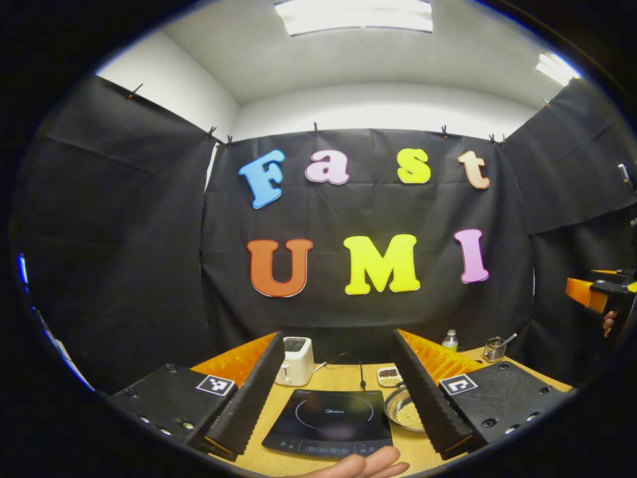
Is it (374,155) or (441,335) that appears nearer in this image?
(441,335)

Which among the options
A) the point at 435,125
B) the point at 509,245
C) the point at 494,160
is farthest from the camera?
the point at 435,125

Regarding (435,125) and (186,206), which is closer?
(186,206)

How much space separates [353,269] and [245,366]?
82.5 cm

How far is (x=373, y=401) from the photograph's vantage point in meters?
0.406

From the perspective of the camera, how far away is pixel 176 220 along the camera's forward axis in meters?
0.828

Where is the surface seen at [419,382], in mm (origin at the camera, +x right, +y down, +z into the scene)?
(48, 83, 75)

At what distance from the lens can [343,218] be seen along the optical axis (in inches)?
37.07

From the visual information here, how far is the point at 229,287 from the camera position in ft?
3.039

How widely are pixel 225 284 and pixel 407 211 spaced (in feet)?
3.093

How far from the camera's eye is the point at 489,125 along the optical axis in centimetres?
107.6

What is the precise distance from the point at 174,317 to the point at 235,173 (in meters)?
0.863

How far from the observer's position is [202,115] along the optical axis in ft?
4.367

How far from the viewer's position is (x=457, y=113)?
118.1cm

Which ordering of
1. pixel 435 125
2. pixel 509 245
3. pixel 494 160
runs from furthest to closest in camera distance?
pixel 435 125, pixel 494 160, pixel 509 245

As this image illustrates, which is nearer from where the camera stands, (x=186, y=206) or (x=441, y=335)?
(x=441, y=335)

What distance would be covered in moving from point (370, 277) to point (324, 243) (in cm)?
25.8

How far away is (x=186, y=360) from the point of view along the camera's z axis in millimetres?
679

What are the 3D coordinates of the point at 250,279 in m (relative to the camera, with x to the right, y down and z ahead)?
(-0.317, 0.207, 0.931)

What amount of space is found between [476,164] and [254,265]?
130.2 cm

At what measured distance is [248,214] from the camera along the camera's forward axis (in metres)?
0.990

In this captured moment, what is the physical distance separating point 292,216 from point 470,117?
171.4cm

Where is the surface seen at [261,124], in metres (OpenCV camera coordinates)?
(-0.545, -1.174, 1.626)
